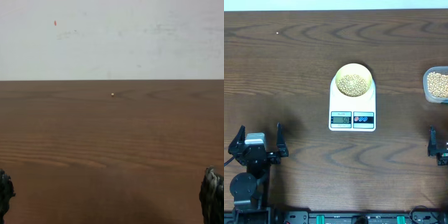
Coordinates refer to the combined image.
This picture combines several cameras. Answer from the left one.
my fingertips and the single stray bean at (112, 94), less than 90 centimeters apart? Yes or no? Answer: Yes
